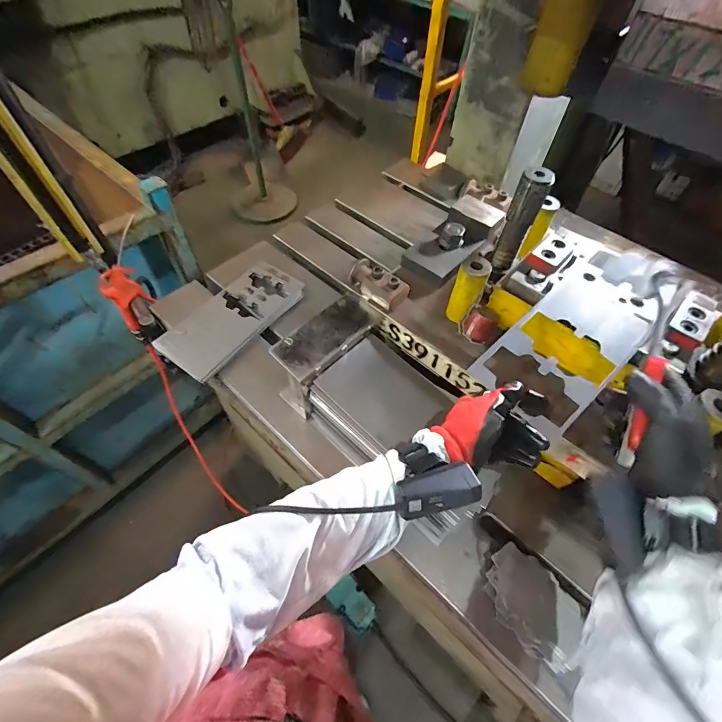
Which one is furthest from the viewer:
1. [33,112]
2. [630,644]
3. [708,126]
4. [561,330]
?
[33,112]

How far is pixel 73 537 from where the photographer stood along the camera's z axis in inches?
55.81

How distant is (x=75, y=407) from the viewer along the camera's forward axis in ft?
3.437

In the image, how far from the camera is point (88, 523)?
144.6cm

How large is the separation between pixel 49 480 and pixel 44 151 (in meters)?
0.966

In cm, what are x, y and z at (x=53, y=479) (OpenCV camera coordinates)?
(-91.8, 35.4, 113.3)

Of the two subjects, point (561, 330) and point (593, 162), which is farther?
point (593, 162)

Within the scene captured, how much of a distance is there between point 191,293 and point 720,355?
83.4 centimetres

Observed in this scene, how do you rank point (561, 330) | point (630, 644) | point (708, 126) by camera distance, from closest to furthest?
point (630, 644) → point (708, 126) → point (561, 330)

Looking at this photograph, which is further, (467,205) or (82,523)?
(82,523)

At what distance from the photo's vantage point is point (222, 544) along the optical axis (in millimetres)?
296

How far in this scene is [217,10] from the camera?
70.07 inches

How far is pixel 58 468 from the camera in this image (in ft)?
3.704

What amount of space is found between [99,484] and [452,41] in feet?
6.147

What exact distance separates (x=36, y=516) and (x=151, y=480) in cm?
36.1

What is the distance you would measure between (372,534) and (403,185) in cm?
95.2

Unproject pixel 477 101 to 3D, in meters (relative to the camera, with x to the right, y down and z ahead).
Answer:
(0.271, -0.605, 0.884)

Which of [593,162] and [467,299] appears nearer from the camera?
[467,299]

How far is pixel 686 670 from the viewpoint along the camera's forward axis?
0.791 ft

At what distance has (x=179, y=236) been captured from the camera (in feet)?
3.113

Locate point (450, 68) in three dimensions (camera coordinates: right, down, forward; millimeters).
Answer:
(284, -932, 1209)

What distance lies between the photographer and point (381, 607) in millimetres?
1223

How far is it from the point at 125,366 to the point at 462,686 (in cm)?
138.0
